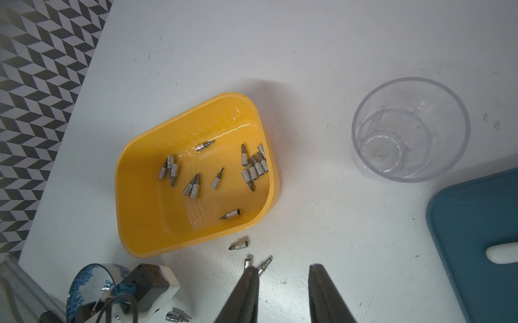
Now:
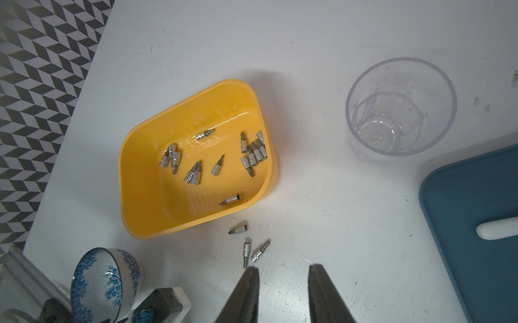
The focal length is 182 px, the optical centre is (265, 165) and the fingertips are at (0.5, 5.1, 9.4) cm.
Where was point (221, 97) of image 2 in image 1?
[221, 109]
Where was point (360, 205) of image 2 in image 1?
[364, 223]
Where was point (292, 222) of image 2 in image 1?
[295, 238]
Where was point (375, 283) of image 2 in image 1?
[380, 305]
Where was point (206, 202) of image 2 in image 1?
[205, 216]
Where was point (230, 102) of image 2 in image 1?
[230, 114]
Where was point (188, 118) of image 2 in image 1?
[187, 129]
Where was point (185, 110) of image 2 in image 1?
[183, 122]
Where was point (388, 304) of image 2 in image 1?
out of view
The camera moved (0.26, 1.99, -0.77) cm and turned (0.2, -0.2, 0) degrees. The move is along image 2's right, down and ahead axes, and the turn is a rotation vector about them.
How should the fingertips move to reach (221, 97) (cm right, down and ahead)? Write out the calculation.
In image 1: (221, 109)
Lens distortion: small, but non-square pixels can throw off triangulation
Depth ≈ 26.5 cm
Right of the camera ≈ -6.5 cm
Down from the camera ≈ -9.3 cm
From the fingertips = (right, down, depth) - fingertips = (-6.5, -9.3, 26.5) - (0.5, 5.1, 9.4) = (-7.0, -14.4, 17.1) cm
Between the fingers? no
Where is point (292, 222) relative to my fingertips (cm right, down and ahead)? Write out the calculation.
In image 1: (295, 238)
Lens distortion: small
With the camera's turn undone = (295, 238) rotated by (-0.2, 0.2, 0) degrees = (296, 239)
Shift in y = 239 - 222 = 17 px
Pixels from centre = 239 - 165 = 74 px
Depth = (focal length × move down - pixels from centre × move ahead) / shift = (182 × 1.99 - 74 × (-0.77)) / 17 = (362.18 - (-56.98)) / 17 = 419.16 / 17 = 24.7 cm
Right of the camera ≈ 3.7 cm
Down from the camera ≈ 7.1 cm
From the fingertips = (right, down, depth) - fingertips = (3.7, 7.1, 24.7) - (0.5, 5.1, 9.4) = (3.2, 2.0, 15.3) cm
Between the fingers? no
